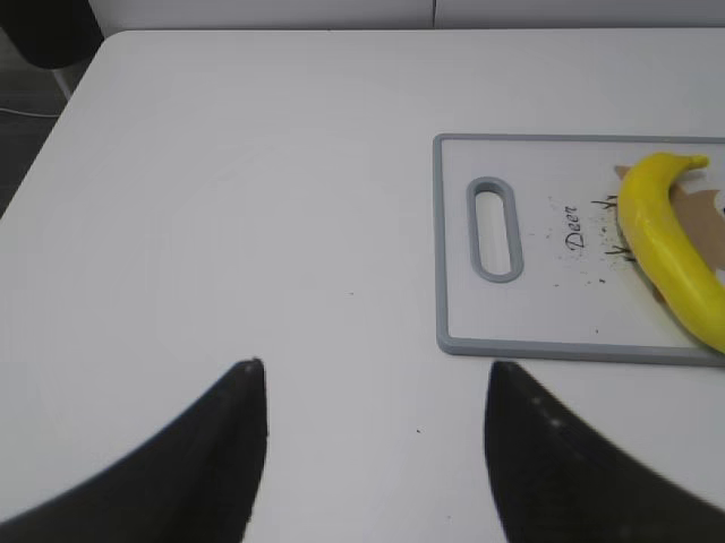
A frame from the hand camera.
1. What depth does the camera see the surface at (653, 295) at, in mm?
roughly 415mm
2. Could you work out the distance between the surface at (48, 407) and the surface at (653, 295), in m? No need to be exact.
roughly 0.43m
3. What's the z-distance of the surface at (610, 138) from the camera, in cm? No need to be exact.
roughly 52cm
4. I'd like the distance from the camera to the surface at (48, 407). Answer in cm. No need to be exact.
roughly 38cm
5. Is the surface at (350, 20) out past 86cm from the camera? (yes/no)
no
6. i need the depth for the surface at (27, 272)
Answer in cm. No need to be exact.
roughly 45cm
